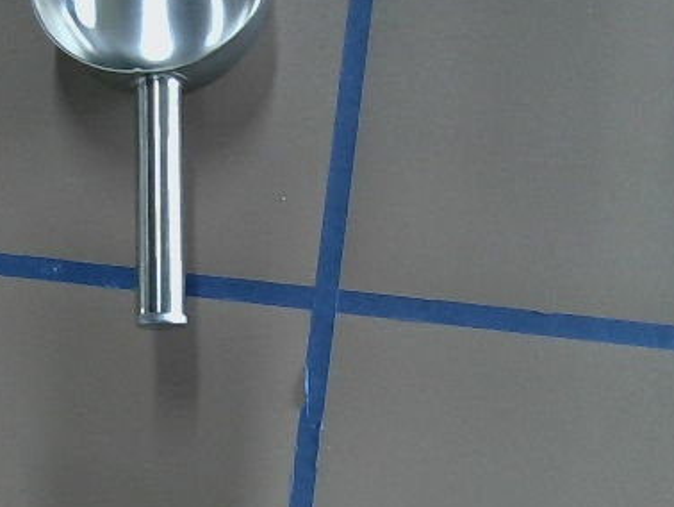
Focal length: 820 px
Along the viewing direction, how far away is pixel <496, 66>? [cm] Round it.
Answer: Pixel <496, 66> sits about 36 cm away.
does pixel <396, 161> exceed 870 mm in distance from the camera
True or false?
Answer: false
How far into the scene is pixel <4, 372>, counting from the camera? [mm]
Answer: The depth is 346 mm.
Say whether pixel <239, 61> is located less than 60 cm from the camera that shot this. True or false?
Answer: true
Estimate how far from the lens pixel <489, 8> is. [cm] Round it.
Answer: Close to 36 cm.
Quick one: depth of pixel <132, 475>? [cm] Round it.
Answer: I'd say 34 cm.
